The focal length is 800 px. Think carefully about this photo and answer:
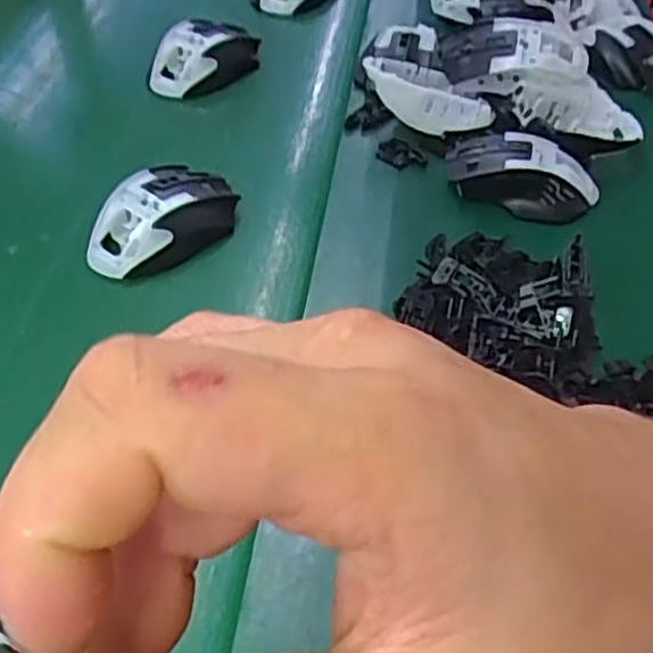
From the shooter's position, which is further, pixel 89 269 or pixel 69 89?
pixel 69 89

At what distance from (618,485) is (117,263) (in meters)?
0.439

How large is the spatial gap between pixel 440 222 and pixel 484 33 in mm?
182

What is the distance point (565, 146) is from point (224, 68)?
303 millimetres

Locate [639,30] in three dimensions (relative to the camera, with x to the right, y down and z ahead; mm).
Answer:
(279, -264, 704)

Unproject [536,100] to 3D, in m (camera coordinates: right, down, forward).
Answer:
(0.163, -0.176, 0.619)

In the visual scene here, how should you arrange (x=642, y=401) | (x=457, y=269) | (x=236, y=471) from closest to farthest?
(x=236, y=471), (x=642, y=401), (x=457, y=269)

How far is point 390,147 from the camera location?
0.622 m

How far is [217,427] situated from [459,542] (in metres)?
0.046

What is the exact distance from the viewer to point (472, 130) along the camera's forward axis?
630 millimetres

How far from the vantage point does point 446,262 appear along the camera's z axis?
52.3cm

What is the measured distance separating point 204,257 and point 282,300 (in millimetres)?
70

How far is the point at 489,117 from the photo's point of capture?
62.6 centimetres

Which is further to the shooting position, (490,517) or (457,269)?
(457,269)

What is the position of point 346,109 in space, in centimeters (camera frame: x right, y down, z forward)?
(1.7, -18.3, 67.8)

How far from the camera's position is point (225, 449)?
0.114 meters

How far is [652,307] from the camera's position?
576mm

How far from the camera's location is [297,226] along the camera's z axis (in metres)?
0.574

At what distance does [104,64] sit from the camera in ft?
3.325

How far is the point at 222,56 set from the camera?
0.697 m

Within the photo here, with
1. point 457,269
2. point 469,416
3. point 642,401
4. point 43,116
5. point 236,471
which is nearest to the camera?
point 236,471

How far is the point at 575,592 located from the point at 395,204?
1.493ft

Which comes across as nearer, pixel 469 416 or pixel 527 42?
pixel 469 416
